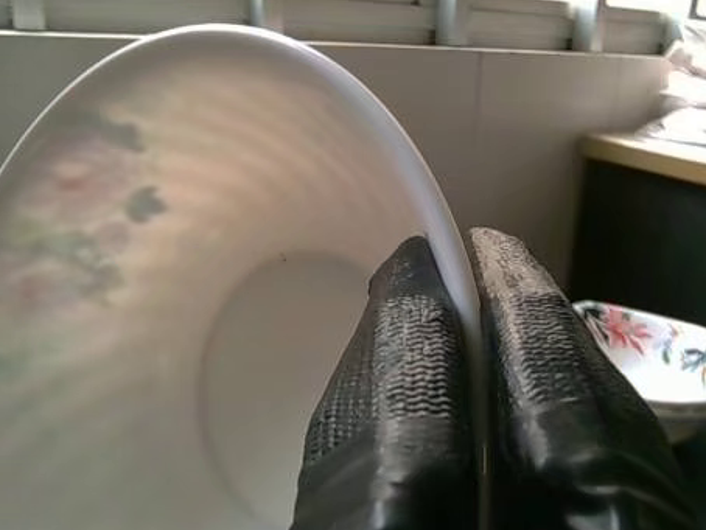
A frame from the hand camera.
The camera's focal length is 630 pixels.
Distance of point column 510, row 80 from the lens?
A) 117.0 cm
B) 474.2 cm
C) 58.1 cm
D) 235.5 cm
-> C
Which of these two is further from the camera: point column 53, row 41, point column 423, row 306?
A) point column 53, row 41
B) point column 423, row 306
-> A
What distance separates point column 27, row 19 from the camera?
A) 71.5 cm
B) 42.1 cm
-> B
